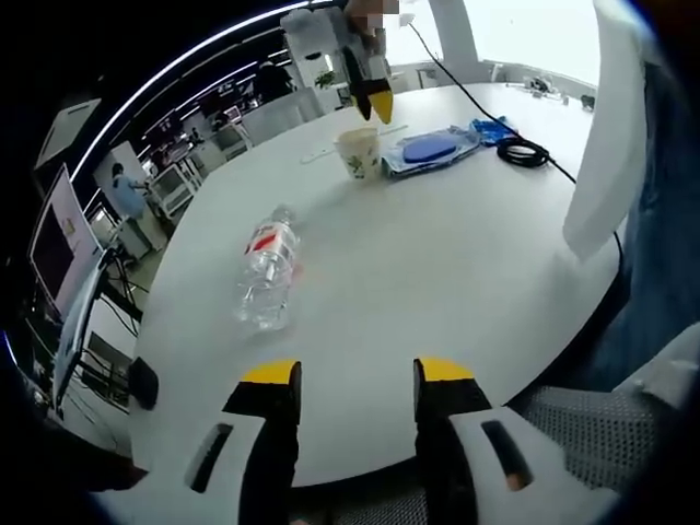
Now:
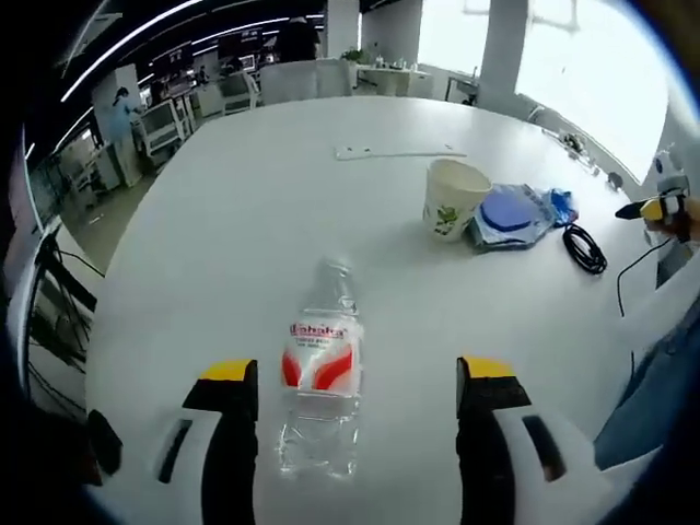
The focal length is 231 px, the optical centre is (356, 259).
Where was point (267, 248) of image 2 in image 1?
[256, 224]
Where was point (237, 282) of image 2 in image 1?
[239, 246]
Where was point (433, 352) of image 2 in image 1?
[351, 243]
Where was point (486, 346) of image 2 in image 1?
[396, 231]
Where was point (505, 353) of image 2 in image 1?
[416, 233]
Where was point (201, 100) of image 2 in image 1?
[203, 158]
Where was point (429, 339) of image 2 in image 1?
[349, 237]
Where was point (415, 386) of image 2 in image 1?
[336, 264]
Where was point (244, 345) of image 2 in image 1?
[240, 273]
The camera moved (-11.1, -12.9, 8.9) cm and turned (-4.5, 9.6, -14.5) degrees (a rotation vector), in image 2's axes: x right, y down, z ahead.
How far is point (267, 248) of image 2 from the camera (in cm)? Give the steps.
Same point in image 1: (256, 224)
Lens distortion: too large to triangulate
Estimated depth ~ 25.1 cm
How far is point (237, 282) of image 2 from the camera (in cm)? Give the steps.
Same point in image 1: (239, 246)
Lens distortion: too large to triangulate
Estimated depth ~ 22.2 cm
